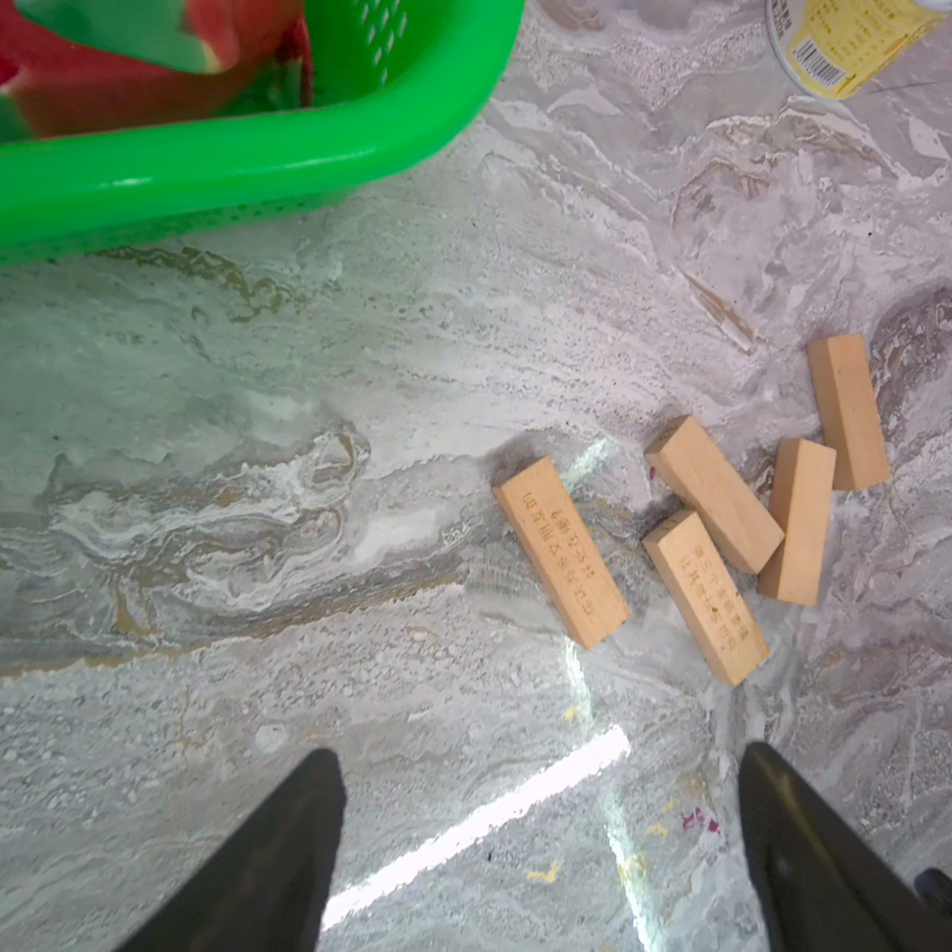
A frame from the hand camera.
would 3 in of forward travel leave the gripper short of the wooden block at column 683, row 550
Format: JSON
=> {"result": true}
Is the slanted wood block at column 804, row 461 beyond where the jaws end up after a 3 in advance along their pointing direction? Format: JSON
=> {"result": true}
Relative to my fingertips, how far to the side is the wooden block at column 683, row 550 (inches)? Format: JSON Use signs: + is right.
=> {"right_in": 2.5}
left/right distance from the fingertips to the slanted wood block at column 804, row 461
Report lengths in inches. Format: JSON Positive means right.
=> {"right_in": 5.1}
